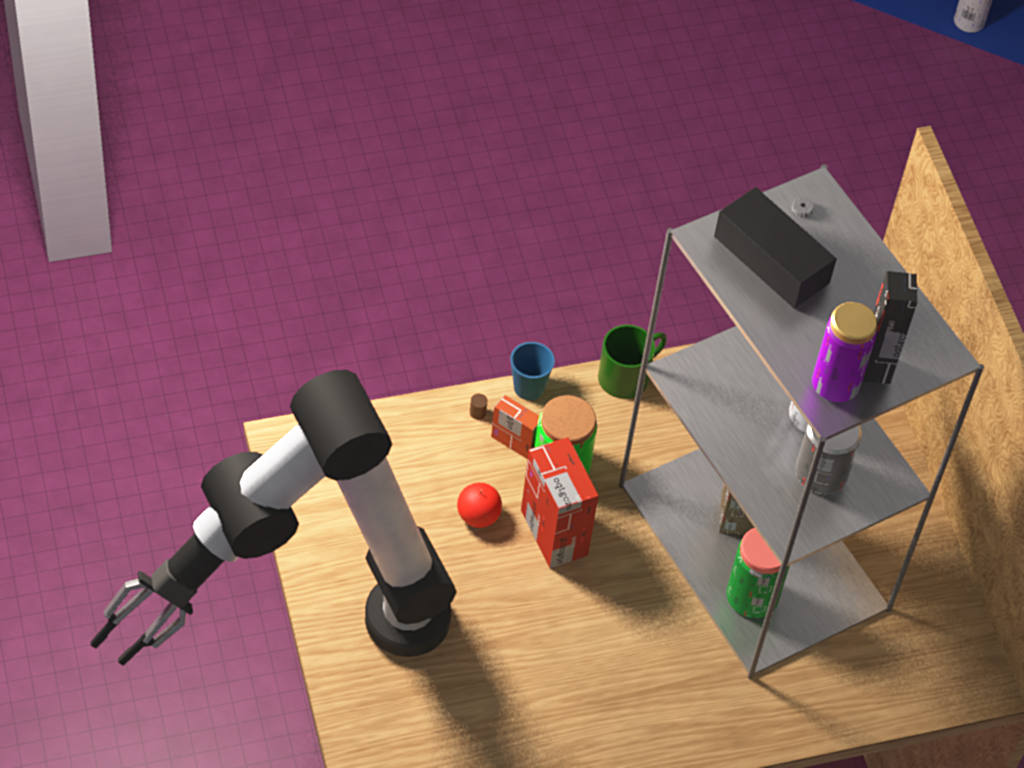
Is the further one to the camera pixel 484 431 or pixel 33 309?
pixel 33 309

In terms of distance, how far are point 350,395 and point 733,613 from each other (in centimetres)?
84.6

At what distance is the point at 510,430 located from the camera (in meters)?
3.920

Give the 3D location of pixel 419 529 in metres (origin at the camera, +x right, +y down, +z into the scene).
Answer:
(-0.131, 0.206, 3.675)

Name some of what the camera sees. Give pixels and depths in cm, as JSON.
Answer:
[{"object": "box", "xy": [559, 502], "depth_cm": 371.2}]

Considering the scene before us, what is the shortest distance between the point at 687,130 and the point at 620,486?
62.33 inches

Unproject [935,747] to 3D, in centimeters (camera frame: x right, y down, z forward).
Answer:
(68.4, 58.7, 418.1)

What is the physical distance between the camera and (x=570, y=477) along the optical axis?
3.737 m

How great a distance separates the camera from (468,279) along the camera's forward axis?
16.697ft

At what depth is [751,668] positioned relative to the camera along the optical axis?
373.6 centimetres

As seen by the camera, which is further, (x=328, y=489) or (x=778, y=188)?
(x=328, y=489)

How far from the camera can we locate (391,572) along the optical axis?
357.9 centimetres

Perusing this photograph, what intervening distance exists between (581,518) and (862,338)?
0.723 metres

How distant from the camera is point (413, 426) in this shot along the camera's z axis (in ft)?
13.027

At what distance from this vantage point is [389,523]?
11.304ft

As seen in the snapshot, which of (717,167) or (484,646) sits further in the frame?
(717,167)

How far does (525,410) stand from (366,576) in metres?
0.349

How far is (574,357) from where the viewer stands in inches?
196.86
